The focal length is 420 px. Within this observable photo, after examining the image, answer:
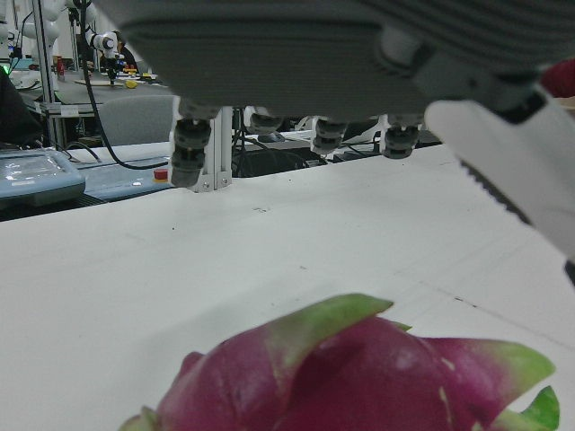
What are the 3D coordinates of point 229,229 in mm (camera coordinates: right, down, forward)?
(-68, 18, 474)

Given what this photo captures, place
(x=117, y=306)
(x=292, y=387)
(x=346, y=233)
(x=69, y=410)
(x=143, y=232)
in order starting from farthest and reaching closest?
(x=346, y=233)
(x=143, y=232)
(x=117, y=306)
(x=69, y=410)
(x=292, y=387)

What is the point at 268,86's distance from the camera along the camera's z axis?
0.092 meters

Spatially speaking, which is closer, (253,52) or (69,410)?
(253,52)

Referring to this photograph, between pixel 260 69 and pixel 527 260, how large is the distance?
46.0cm

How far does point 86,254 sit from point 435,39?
1.294 feet

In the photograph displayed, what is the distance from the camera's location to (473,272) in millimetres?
417

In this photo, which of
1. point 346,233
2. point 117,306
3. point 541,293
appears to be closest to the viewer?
point 117,306

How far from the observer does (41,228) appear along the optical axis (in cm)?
43.7

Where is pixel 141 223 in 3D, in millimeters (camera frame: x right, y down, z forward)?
(-167, 10, 472)

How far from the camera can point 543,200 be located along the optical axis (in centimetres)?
7.6

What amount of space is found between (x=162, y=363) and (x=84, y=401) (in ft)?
0.158

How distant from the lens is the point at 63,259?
37.9cm

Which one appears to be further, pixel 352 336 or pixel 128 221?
pixel 128 221

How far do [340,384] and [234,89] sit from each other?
0.316 ft

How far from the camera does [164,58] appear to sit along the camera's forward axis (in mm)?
85

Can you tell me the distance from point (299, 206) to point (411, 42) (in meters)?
0.490

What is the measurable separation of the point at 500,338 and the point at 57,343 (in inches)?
12.44

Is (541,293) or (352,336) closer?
(352,336)

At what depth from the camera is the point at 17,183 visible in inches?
20.01

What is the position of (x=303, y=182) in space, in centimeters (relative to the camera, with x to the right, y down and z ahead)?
(2.3, -5.1, 67.9)

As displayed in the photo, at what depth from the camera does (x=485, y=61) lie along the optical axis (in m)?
0.068

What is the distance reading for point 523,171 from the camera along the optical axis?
0.076m
